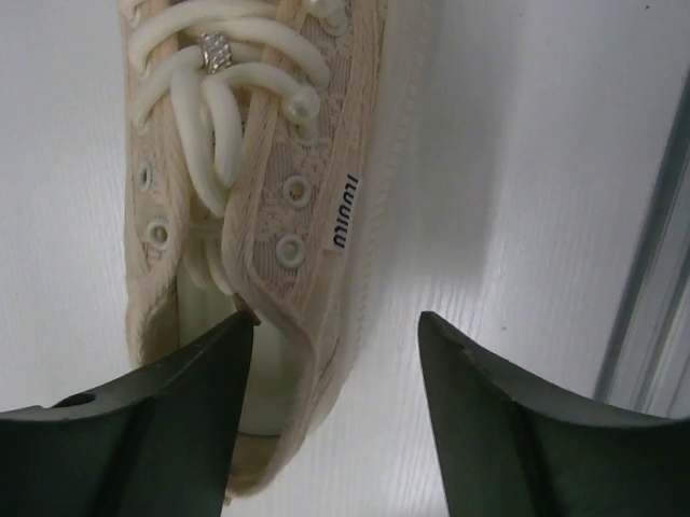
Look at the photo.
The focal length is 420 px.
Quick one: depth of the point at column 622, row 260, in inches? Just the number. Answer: 6.5
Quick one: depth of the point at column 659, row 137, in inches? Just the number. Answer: 5.8
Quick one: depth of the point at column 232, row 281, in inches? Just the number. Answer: 4.0
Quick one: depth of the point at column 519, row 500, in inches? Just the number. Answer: 2.6
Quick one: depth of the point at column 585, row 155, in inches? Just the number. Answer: 6.1
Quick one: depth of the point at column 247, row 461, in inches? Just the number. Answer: 4.9
